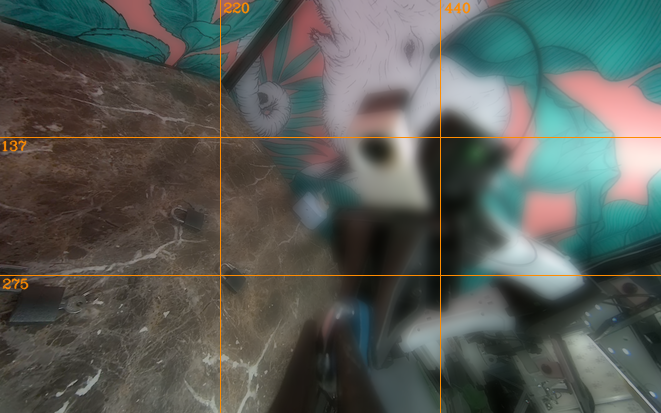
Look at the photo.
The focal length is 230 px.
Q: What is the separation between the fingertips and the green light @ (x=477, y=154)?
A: About 0.194 m.
